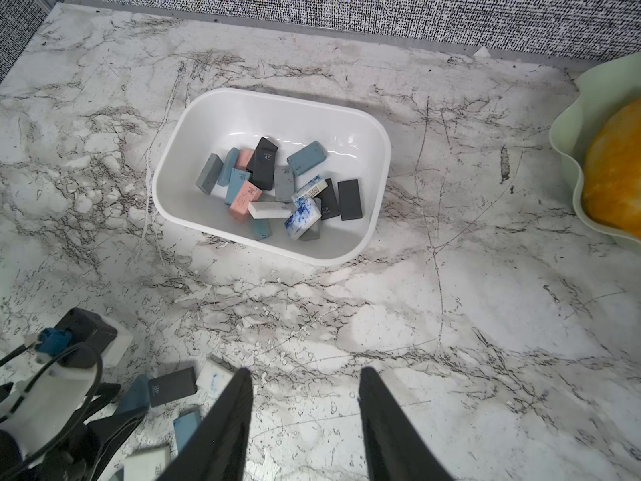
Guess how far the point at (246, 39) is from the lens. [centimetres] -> 43.2
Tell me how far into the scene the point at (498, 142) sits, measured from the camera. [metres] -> 0.343
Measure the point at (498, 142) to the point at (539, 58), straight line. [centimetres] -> 12.9
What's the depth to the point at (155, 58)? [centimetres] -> 43.8
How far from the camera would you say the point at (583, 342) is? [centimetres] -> 27.9
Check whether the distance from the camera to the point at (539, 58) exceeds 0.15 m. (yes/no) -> Yes.
